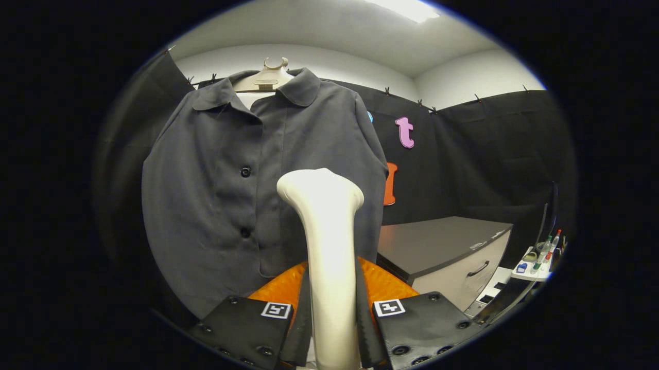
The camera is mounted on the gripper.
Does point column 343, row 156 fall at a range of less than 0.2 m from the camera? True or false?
false
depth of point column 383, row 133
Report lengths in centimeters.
113.1
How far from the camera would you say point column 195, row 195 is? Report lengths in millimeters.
184
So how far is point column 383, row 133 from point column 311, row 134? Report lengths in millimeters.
1019
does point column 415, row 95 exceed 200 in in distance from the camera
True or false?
false
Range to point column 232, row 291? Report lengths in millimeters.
177
